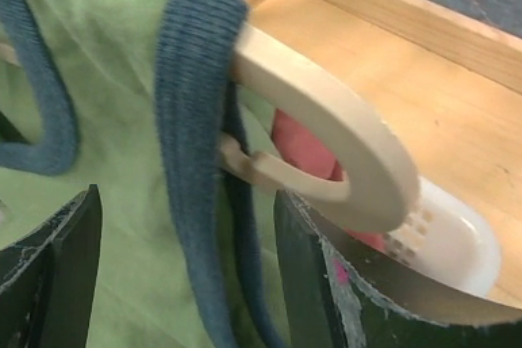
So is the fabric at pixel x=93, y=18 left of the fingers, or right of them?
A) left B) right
A)
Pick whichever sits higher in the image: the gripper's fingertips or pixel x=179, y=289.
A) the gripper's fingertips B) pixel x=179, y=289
A)
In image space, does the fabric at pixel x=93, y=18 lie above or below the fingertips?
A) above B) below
A)
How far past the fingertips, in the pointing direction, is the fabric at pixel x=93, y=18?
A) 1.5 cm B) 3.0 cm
A)
